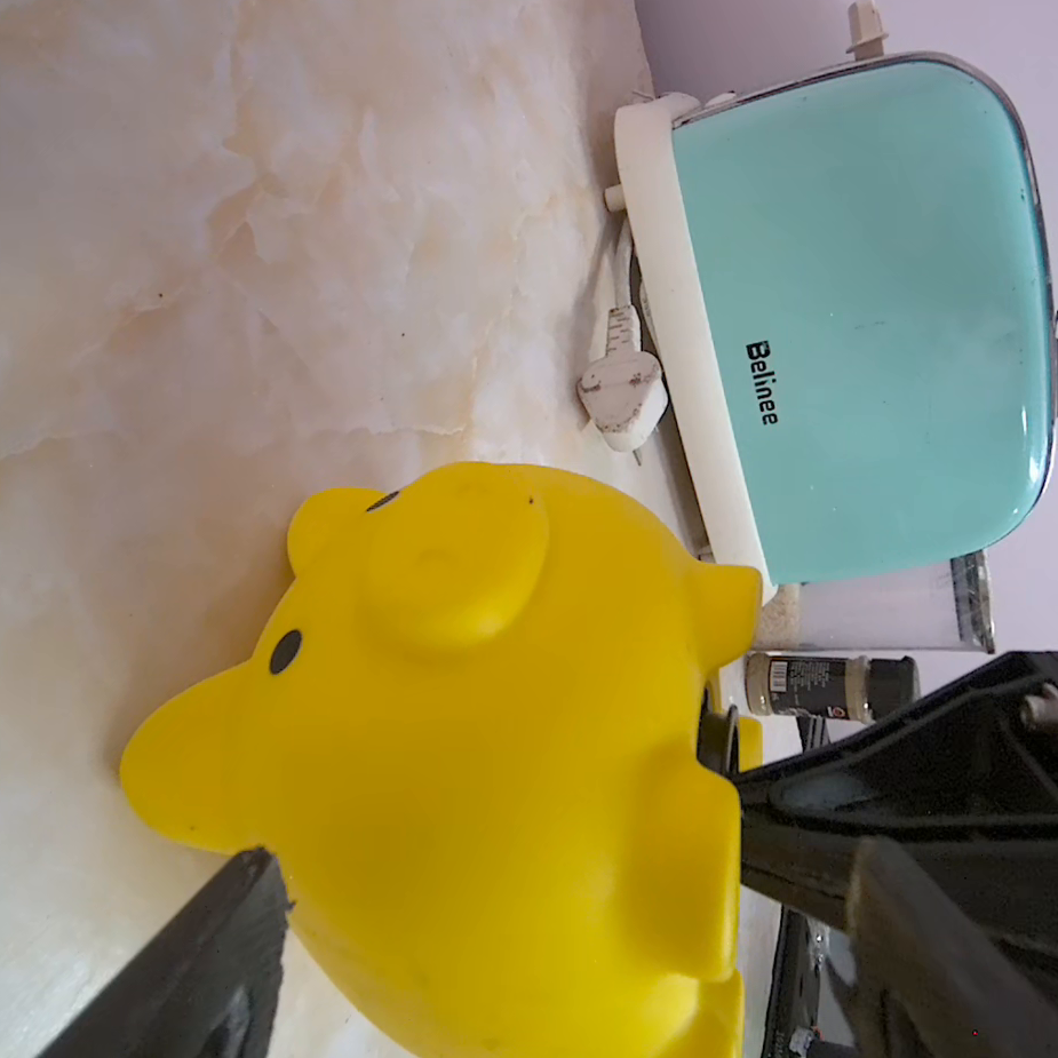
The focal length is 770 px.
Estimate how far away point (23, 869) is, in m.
0.129
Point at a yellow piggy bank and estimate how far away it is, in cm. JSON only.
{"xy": [447, 736], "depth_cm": 12.1}
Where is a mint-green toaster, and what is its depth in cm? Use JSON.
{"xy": [836, 221], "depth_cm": 37.7}
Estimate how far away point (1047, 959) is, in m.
0.129
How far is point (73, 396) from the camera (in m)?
0.145
